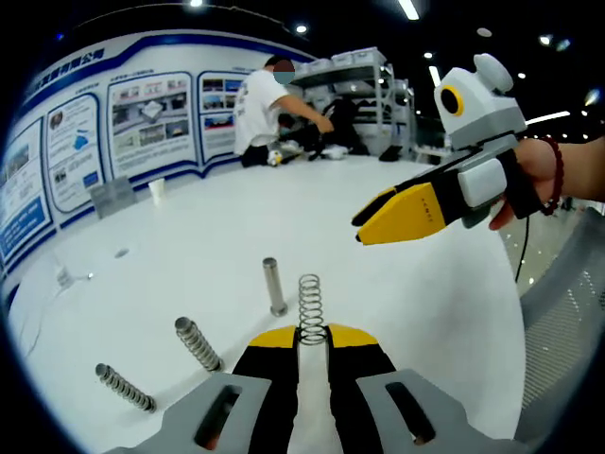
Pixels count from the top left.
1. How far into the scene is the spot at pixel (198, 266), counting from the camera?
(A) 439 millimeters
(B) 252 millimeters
(B)
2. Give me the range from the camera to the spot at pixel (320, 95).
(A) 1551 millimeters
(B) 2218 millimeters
(B)
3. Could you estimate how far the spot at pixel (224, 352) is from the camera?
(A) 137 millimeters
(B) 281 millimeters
(A)
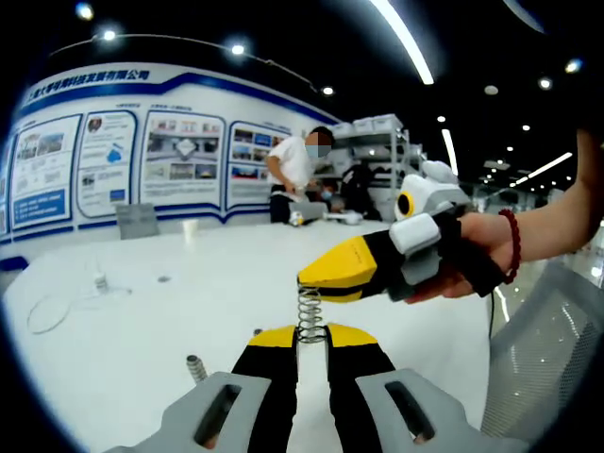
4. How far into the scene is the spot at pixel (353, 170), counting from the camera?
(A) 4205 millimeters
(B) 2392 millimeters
(B)
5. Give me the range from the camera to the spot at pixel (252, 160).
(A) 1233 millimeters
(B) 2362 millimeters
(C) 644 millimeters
(B)
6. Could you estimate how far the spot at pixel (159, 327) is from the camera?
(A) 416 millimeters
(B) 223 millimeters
(B)
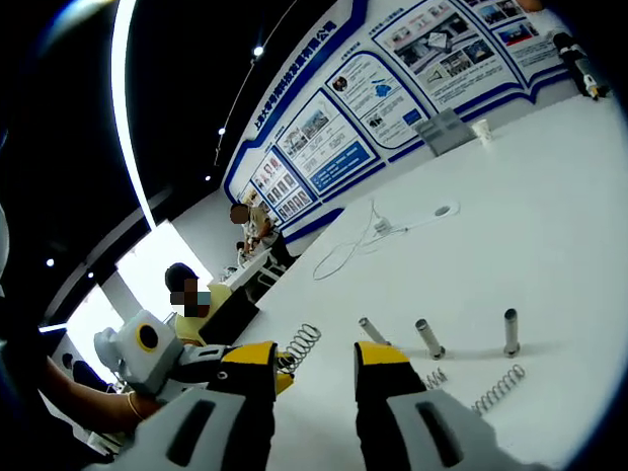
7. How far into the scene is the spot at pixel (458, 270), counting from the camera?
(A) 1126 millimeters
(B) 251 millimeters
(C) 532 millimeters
(B)
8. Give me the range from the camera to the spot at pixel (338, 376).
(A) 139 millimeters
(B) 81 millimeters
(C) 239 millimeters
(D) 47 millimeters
(C)
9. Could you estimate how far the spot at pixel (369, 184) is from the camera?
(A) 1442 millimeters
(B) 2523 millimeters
(B)
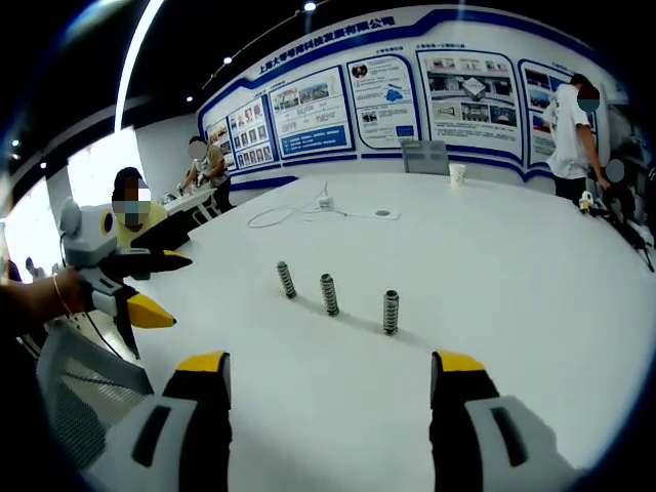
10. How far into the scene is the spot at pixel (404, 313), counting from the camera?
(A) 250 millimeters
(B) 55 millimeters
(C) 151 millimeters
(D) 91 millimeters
(A)
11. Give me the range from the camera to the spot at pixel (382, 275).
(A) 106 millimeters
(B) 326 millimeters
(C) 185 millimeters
(B)
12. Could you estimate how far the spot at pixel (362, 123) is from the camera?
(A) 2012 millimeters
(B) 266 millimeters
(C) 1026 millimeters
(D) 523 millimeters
(A)
